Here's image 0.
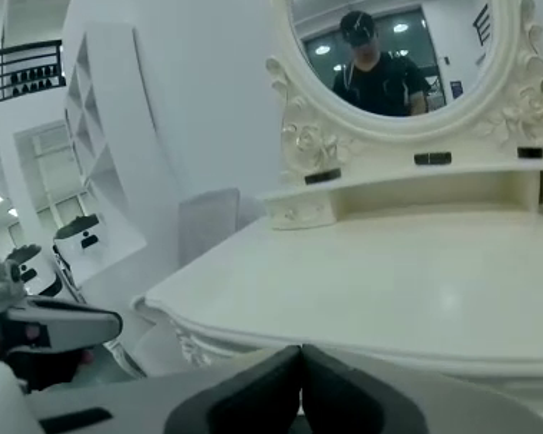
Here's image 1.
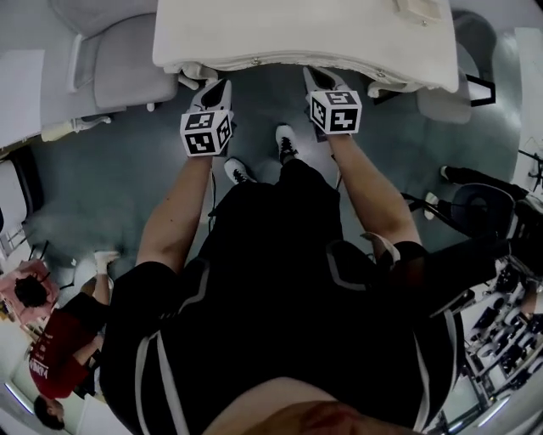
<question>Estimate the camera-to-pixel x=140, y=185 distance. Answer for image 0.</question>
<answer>approx. 938 mm</answer>
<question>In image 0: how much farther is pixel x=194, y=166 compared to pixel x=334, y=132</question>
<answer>approx. 418 mm</answer>
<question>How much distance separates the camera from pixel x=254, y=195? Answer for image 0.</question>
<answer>approx. 736 mm</answer>
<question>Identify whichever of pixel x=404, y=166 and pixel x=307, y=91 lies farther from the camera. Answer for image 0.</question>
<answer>pixel x=307, y=91</answer>
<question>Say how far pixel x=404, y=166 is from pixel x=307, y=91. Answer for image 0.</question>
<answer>approx. 280 mm</answer>
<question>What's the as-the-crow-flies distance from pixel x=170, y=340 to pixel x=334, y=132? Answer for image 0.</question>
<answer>approx. 942 mm</answer>
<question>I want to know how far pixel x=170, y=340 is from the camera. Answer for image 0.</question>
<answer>approx. 776 mm</answer>
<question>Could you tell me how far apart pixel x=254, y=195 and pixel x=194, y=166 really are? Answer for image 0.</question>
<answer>approx. 339 mm</answer>
